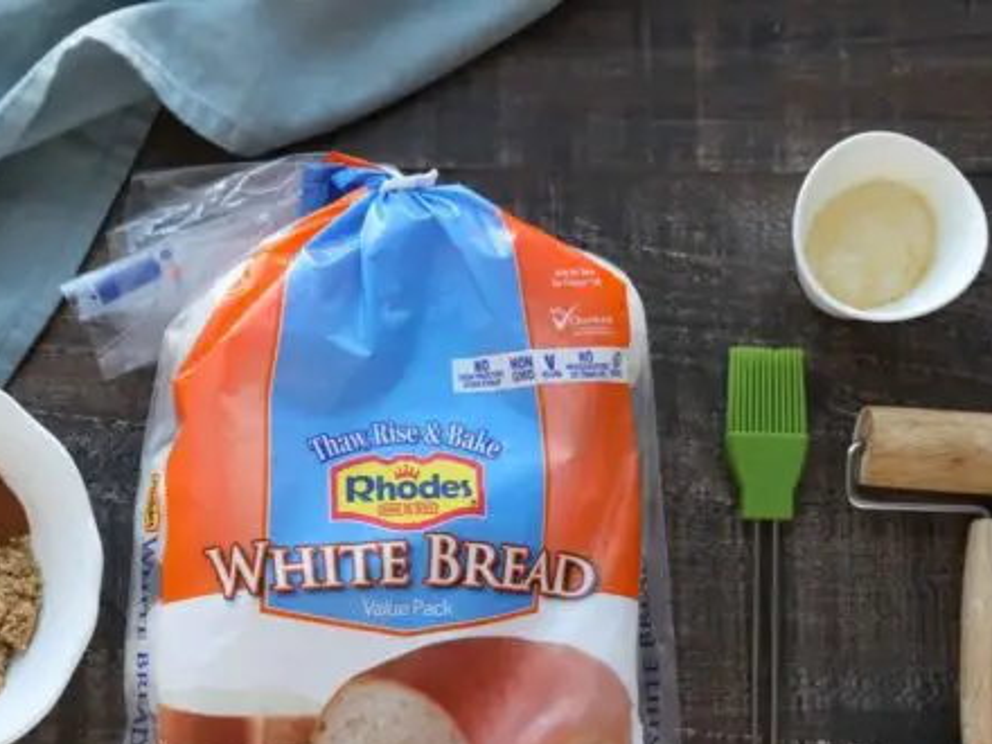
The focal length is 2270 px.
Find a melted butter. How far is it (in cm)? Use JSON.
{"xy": [871, 244], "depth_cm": 92.4}
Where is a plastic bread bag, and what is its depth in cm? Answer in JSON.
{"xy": [404, 589], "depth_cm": 86.7}
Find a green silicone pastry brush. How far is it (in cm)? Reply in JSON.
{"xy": [767, 506], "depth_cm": 93.0}
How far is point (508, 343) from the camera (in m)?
0.889
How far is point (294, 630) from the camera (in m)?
0.868
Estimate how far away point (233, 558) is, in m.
0.873
